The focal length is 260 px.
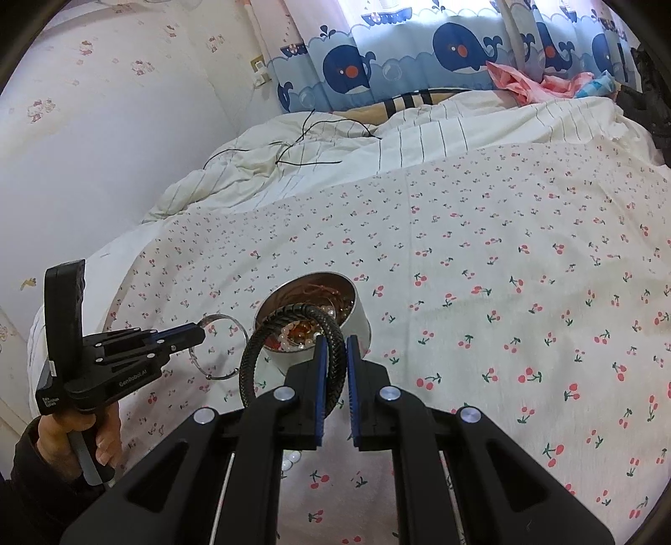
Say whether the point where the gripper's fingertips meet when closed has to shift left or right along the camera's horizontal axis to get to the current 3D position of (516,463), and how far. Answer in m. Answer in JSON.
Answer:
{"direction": "right", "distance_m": 0.047}

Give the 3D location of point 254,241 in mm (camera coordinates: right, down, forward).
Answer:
(-157, -76, 468)

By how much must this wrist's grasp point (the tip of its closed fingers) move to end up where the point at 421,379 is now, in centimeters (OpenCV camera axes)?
(6.1, 3.6, 4.5)

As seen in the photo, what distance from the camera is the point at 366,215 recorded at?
1.348ft

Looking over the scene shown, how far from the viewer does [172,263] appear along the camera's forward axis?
1.635 feet

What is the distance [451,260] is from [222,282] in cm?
33.6

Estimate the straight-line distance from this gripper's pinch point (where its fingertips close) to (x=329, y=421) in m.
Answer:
0.091

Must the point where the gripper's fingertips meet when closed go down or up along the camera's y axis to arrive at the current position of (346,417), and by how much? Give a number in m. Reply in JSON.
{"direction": "down", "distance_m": 0.068}

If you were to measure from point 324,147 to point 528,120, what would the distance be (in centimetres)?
65.0

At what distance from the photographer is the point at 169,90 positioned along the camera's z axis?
739 mm

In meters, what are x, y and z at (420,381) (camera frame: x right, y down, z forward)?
(0.062, 0.074, 0.173)

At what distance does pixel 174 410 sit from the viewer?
0.737 feet

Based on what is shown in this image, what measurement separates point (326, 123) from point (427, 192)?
2.337ft

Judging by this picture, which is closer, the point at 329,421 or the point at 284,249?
the point at 329,421

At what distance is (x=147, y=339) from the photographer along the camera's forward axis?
0.618ft

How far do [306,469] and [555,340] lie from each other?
210 millimetres

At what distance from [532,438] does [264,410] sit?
0.516 ft

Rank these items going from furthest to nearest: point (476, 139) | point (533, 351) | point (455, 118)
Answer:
point (455, 118)
point (476, 139)
point (533, 351)

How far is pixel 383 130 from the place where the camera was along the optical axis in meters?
0.779

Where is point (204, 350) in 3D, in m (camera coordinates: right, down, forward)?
(-0.173, 0.091, 0.297)

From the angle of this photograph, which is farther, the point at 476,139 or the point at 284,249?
the point at 476,139

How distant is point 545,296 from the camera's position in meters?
0.166

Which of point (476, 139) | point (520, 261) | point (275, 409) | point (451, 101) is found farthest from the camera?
point (451, 101)

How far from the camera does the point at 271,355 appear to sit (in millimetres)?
198

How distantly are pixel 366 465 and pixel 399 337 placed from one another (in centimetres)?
10.8

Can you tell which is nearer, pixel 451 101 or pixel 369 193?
pixel 369 193

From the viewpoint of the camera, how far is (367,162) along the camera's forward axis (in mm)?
598
